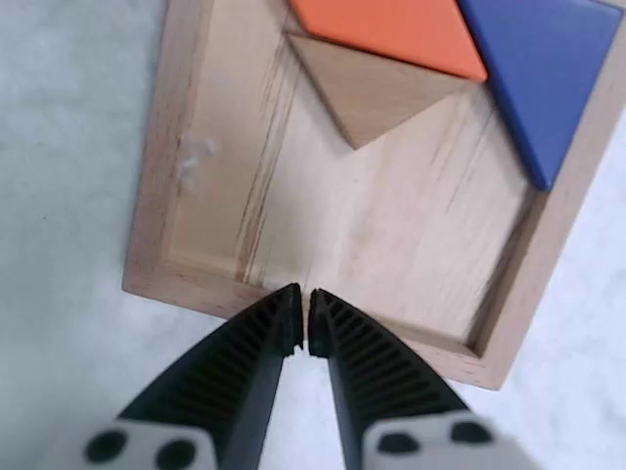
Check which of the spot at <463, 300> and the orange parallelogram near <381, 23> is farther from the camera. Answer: spot at <463, 300>
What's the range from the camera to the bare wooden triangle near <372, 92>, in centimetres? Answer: 12.7
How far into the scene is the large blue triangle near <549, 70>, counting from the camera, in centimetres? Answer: 12.1
